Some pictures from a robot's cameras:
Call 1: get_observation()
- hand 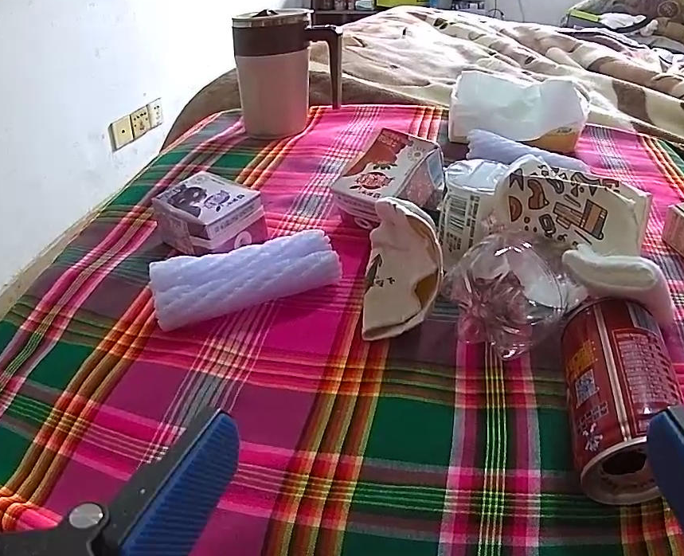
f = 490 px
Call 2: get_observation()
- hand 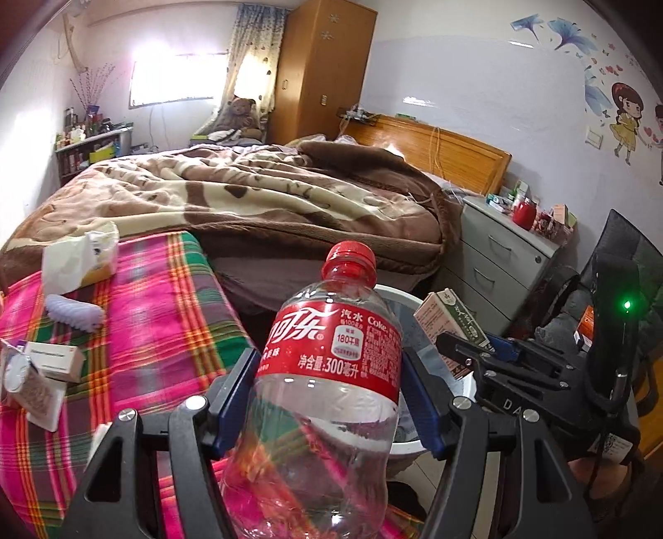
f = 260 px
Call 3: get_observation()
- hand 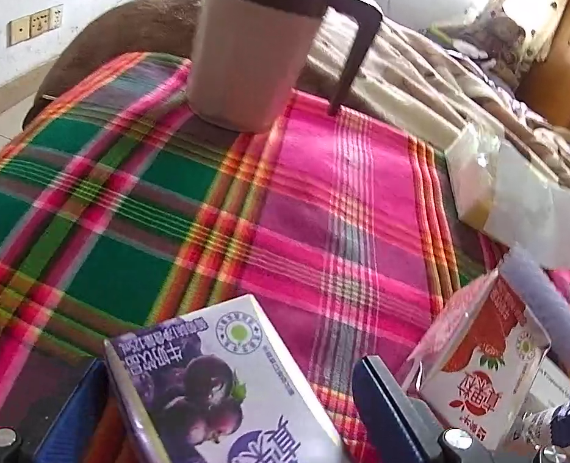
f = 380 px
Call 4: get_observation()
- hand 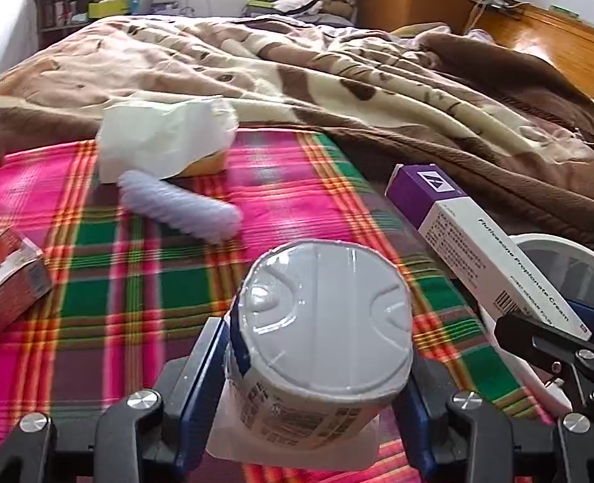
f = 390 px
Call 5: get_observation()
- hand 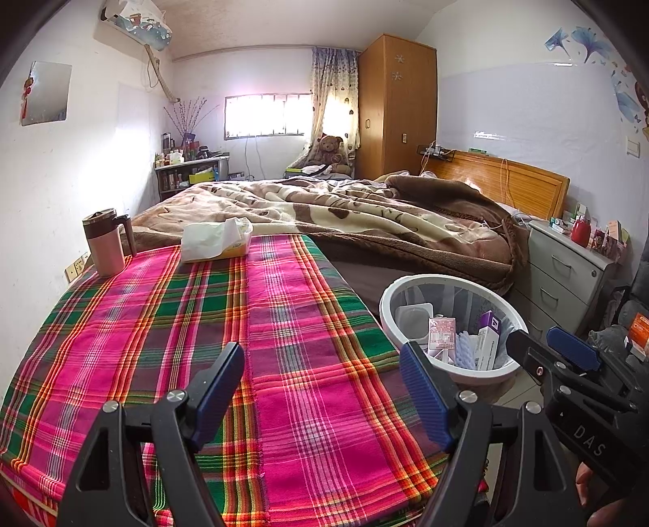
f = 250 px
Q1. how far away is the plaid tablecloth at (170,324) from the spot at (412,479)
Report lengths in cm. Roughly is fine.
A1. 33 cm

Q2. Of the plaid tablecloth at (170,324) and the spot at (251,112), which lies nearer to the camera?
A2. the plaid tablecloth at (170,324)

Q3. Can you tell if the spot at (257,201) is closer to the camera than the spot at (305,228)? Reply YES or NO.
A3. NO

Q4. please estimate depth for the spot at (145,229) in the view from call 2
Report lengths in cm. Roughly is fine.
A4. 47 cm

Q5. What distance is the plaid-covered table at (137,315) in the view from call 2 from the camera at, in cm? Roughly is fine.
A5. 24 cm

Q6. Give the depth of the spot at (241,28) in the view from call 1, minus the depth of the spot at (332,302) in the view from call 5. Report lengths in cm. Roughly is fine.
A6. 10 cm

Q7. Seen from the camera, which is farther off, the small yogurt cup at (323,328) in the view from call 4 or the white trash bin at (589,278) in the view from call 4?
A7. the white trash bin

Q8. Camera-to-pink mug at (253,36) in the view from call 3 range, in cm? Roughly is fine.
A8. 21 cm

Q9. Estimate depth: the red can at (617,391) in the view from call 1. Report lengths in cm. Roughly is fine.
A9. 16 cm

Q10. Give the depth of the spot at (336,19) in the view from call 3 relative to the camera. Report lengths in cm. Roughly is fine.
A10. 88 cm

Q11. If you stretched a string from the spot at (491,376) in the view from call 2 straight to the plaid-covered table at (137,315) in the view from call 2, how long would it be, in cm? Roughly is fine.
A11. 34 cm

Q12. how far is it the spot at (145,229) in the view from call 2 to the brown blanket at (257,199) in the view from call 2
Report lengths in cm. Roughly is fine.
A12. 31 cm

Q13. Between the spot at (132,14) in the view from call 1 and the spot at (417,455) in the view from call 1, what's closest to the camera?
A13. the spot at (417,455) in the view from call 1

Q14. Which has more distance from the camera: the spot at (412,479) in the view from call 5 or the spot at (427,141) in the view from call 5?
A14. the spot at (427,141) in the view from call 5

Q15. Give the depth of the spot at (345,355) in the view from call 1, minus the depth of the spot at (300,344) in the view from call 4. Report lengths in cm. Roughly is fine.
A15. 17 cm

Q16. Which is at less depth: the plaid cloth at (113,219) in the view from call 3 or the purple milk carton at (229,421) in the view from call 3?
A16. the purple milk carton

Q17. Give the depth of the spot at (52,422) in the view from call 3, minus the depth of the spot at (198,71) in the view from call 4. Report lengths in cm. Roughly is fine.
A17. -78 cm

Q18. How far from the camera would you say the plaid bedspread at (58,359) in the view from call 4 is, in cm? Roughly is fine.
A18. 20 cm

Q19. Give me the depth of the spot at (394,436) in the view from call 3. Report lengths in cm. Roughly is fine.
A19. 8 cm

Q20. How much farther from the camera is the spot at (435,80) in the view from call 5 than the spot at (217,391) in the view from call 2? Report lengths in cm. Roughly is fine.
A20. 152 cm

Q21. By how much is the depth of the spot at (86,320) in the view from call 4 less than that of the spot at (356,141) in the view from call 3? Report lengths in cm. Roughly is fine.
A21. 7 cm

